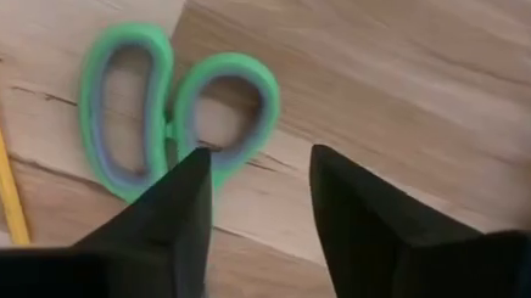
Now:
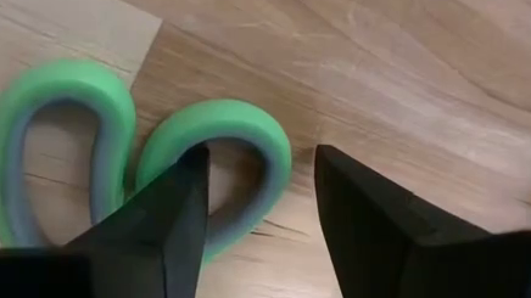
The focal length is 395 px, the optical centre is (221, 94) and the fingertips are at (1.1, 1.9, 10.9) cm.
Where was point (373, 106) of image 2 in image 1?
[339, 61]
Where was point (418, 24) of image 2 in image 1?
[364, 1]
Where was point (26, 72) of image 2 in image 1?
[104, 32]
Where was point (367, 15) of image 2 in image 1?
out of view
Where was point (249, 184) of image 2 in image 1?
[249, 121]
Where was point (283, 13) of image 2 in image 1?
out of view
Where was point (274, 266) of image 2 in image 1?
[273, 199]
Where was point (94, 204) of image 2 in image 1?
[144, 126]
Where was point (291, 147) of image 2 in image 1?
[280, 92]
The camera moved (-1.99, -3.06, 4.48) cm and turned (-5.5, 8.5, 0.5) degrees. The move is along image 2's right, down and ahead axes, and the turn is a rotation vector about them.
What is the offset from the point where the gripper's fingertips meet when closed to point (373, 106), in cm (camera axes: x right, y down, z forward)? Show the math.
Match in image 1: (339, 61)
Lens distortion: small
Corrected for the turn = (339, 61) rotated by (5.5, -8.5, -0.5) degrees = (278, 23)
Shift in x = 278 − 373 = -95 px
Pixels from centre = 278 − 221 = 57 px
Depth = (focal length × move right − pixels from centre × move ahead) ÷ shift = (395 × (-1.99) − 57 × 4.48) ÷ (-95) = (-786.05 − 255.36) ÷ (-95) = -1041.41 ÷ (-95) = 11.0 cm
Right of the camera = (x − centre x) × depth ÷ focal length = (373 − 221) × 11.0 ÷ 395 = 4.2 cm
Down from the camera = (y − centre y) × depth ÷ focal length = (106 − 94) × 11.0 ÷ 395 = 0.3 cm
Offset = (right, down, depth) − fingertips = (4.2, 0.3, 11.0) − (1.1, 1.9, 10.9) = (3.1, -1.6, 0.1) cm
Is that point where the fingertips would close? maybe
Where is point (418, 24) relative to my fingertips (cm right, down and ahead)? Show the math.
Match in image 1: (364, 1)
Lens distortion: small
Corrected for the turn = (364, 1) rotated by (5.5, -8.5, -0.5) degrees = (303, -36)
Shift in x = 303 − 418 = -115 px
Pixels from centre = 303 − 221 = 82 px
Depth = (focal length × move right − pixels from centre × move ahead) ÷ shift = (395 × (-1.99) − 82 × 4.48) ÷ (-115) = (-786.05 − 367.36) ÷ (-115) = -1153.41 ÷ (-115) = 10.0 cm
Right of the camera = (x − centre x) × depth ÷ focal length = (418 − 221) × 10.0 ÷ 395 = 5.0 cm
Down from the camera = (y − centre y) × depth ÷ focal length = (24 − 94) × 10.0 ÷ 395 = -1.8 cm
Offset = (right, down, depth) − fingertips = (5.0, -1.8, 10.0) − (1.1, 1.9, 10.9) = (3.9, -3.7, -0.9) cm
Is that point where the fingertips would close? no
